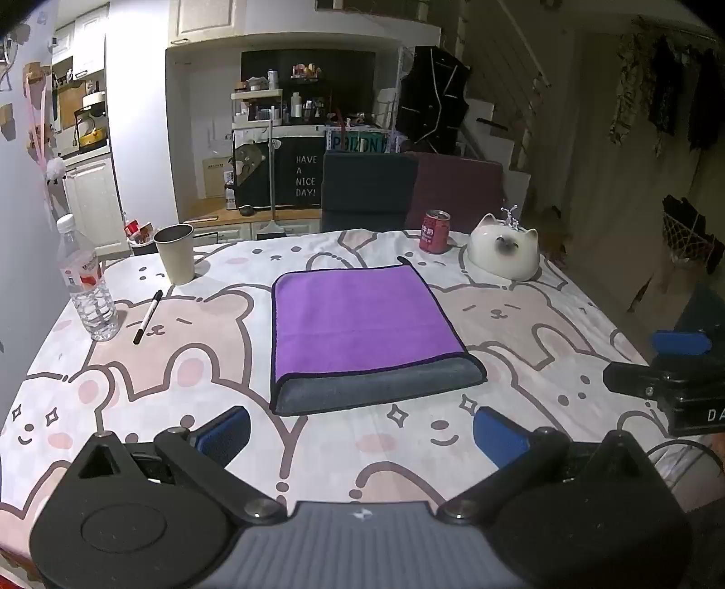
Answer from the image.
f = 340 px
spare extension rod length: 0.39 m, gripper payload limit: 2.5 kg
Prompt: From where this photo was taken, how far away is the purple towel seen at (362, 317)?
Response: 55.5 centimetres

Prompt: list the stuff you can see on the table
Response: A water bottle, a pen, a cup, a red can, a purple cloth with a dark border, and a white animal-faced container.

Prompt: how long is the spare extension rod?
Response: The spare extension rod is 0.39 m long.

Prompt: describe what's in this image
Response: A robot gripper's view of a table with a cartoon-bear tablecloth, holding a purple cloth and several small items, with a kitchen area and stairs behind it.

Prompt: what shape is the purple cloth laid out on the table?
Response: roughly rectangular

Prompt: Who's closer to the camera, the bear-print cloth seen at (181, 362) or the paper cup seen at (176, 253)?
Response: the bear-print cloth

